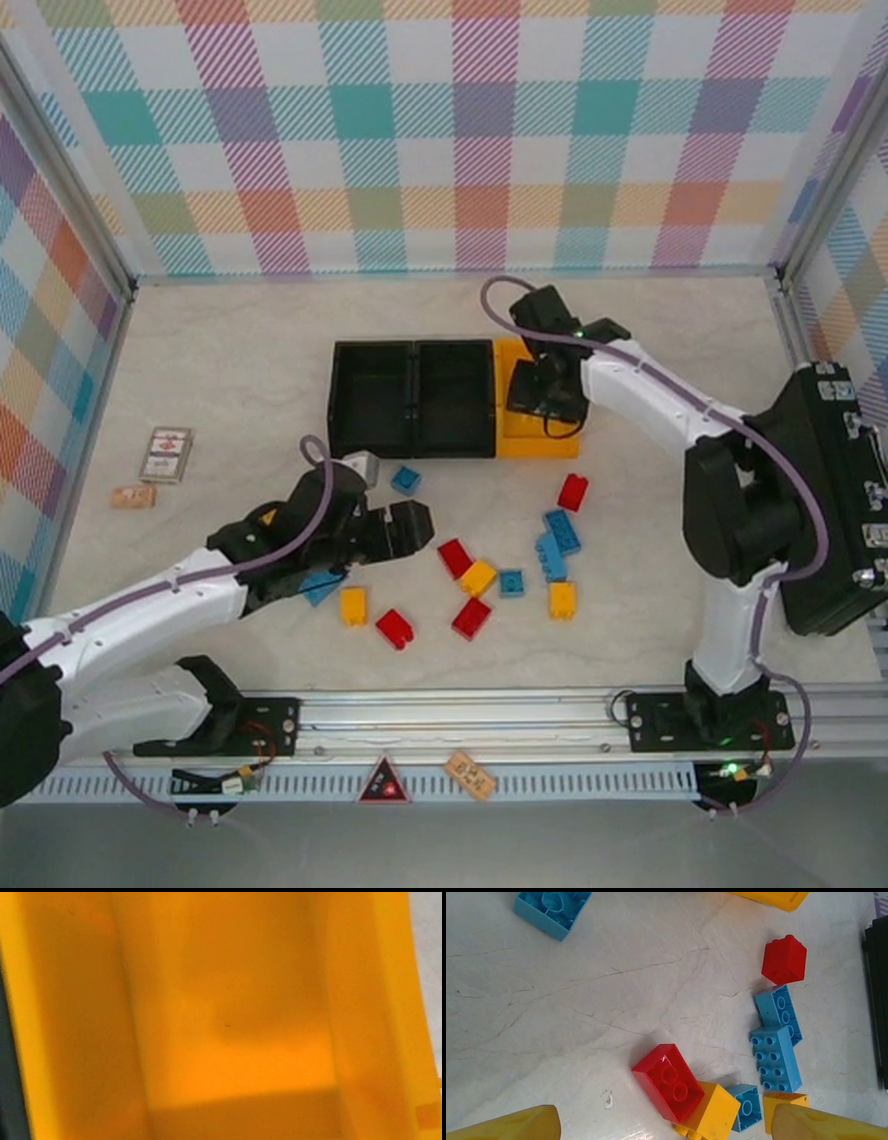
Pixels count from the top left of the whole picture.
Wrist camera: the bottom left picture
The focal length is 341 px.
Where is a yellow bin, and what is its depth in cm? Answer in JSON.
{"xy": [195, 1020], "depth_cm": 17.3}
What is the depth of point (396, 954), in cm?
9.1
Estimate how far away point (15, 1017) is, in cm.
10.5
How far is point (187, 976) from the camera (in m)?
0.171
